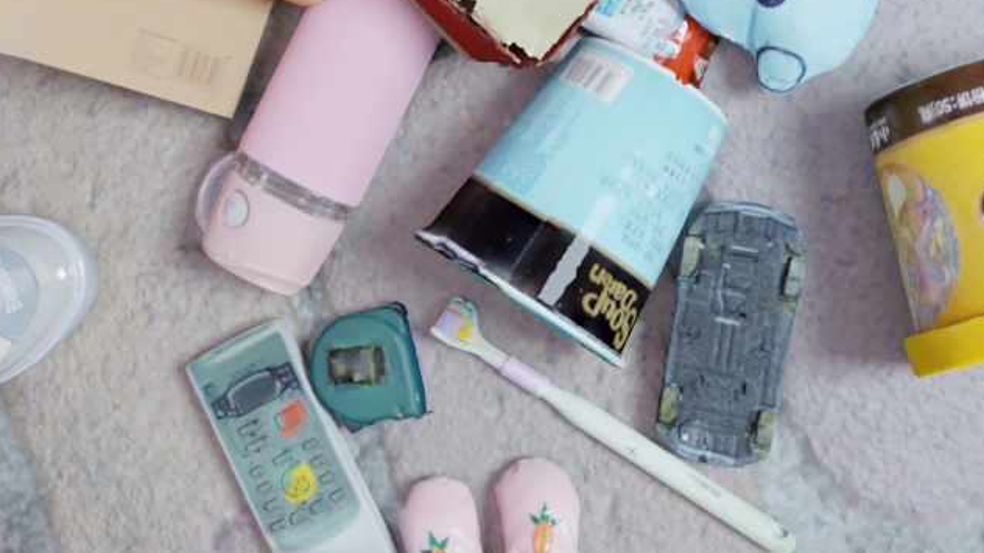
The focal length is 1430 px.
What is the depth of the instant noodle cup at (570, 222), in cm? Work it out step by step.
Endpoints: (666, 70), (516, 304)
Actual size ≈ 12.5 cm
Apparent size = sqrt((666 - 516)^2 + (304 - 70)^2) = 278 px
Distance = focal length * actual size / apparent size = 1430 * 12.5 / 278 = 64.3 cm
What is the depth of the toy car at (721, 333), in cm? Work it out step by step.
Endpoints: (749, 202), (712, 465)
Actual size ≈ 12.0 cm
Apparent size = sqrt((749 - 712)^2 + (465 - 202)^2) = 266 px
Distance = focal length * actual size / apparent size = 1430 * 12.0 / 266 = 64.5 cm
